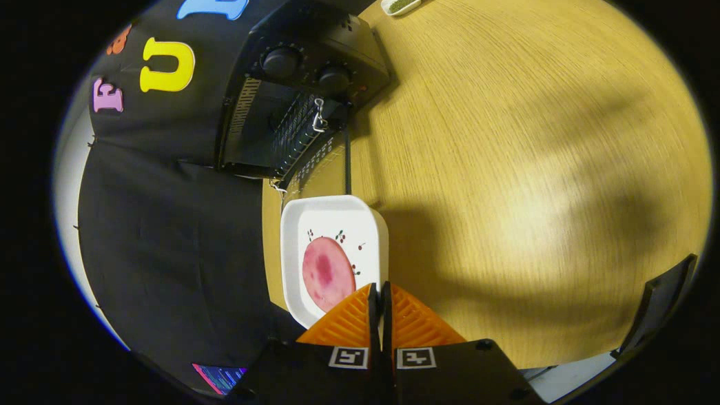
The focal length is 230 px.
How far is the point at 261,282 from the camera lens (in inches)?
38.93

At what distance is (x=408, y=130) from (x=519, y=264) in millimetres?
184

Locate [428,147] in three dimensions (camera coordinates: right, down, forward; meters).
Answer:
(0.065, -0.062, 0.204)

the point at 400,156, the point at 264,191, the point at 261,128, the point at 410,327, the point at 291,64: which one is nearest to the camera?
the point at 410,327

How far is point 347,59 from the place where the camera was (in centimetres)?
19.0

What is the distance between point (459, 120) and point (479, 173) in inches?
2.31

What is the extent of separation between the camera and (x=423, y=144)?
0.21 meters

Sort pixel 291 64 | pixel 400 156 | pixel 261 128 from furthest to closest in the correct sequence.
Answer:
pixel 261 128 → pixel 400 156 → pixel 291 64

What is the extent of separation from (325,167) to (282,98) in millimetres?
257

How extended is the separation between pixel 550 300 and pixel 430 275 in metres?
0.12

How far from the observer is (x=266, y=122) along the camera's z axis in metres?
0.47

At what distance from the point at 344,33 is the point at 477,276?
1.108ft

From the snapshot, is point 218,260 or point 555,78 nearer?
point 555,78

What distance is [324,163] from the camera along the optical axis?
0.38 m

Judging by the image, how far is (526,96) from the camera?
118 mm

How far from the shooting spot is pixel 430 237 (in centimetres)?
20.7

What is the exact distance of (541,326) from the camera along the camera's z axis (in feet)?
0.35

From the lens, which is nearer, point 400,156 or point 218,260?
point 400,156

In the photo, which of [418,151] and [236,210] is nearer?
[418,151]

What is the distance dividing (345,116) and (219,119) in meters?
0.18

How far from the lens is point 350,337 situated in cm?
8.5

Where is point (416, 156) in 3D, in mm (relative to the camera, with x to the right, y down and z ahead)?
(56, -54, 217)

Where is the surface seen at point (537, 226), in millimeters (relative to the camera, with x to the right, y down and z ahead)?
(124, 21, 122)
